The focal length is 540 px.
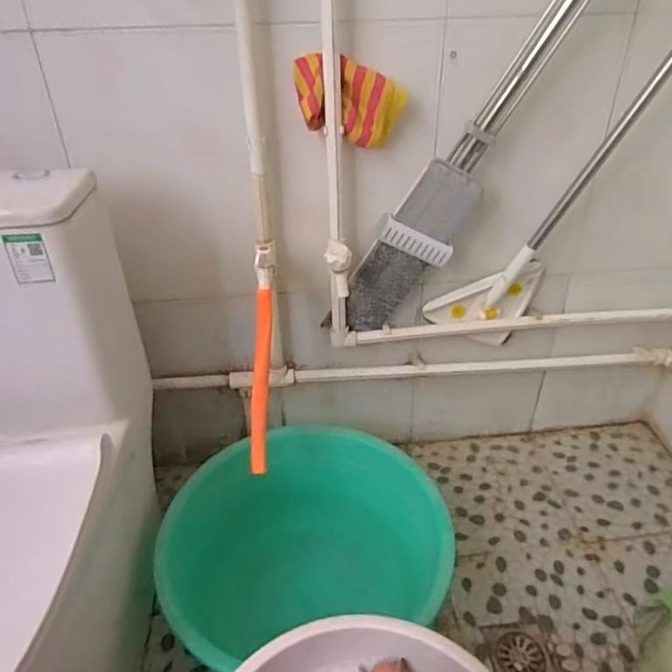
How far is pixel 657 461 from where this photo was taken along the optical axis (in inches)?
47.63

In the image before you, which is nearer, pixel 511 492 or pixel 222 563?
pixel 222 563

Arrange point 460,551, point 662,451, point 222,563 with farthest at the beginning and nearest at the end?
point 662,451, point 460,551, point 222,563

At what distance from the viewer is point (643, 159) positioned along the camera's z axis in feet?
3.02

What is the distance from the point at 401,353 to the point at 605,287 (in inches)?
16.49

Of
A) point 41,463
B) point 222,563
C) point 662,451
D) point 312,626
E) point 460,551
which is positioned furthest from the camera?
point 662,451

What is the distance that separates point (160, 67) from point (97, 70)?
90 mm

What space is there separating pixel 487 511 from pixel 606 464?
0.32 m

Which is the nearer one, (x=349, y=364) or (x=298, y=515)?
(x=298, y=515)

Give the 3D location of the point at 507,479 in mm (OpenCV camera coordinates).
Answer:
(376, 316, 1187)

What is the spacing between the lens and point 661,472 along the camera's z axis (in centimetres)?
118.6

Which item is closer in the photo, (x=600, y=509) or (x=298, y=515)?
(x=298, y=515)

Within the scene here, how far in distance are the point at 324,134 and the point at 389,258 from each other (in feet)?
0.78

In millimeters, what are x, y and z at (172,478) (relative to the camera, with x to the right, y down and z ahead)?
(-365, 318, 1209)

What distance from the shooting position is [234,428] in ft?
4.03

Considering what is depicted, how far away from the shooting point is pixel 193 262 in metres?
0.96

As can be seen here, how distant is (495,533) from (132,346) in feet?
2.57

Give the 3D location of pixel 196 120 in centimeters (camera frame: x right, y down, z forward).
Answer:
(-22.3, -34.5, 86.3)

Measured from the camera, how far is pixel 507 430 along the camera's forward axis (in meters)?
1.29

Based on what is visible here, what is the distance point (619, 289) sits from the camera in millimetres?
1060

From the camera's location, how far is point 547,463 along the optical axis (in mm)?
1224

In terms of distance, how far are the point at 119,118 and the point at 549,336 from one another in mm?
902

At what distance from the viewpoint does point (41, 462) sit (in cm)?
83.8
